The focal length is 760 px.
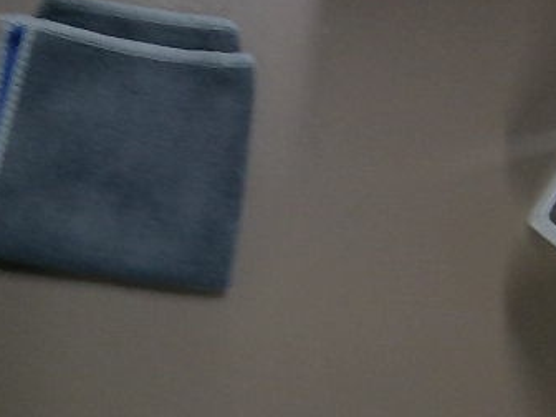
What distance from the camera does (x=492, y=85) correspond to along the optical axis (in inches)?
16.56

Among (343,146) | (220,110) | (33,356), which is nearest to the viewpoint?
(33,356)

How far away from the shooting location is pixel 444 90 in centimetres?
41.3

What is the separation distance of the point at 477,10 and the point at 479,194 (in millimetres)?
102

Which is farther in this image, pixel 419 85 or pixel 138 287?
pixel 419 85

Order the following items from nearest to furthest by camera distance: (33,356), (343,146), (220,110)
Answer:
(33,356)
(220,110)
(343,146)

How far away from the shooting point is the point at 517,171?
416 millimetres

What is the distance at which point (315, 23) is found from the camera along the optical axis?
0.401m

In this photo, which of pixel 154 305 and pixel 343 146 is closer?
pixel 154 305

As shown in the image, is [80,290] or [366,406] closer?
[80,290]

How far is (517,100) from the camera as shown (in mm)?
423

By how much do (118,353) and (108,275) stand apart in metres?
0.036

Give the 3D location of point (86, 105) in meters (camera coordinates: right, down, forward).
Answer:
(-0.090, -0.049, 0.351)

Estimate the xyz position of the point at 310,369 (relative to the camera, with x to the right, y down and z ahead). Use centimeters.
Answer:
(1.5, 7.6, 37.1)

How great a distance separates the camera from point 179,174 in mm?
357

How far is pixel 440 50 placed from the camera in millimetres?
417

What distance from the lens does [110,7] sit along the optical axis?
1.190 feet

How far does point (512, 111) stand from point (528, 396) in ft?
0.474

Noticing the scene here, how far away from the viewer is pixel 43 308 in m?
0.343

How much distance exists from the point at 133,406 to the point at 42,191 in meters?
0.106

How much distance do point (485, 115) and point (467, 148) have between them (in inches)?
0.86

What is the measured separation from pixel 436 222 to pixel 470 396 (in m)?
0.085

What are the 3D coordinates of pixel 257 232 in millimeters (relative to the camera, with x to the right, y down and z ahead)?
(-10, 12, 375)
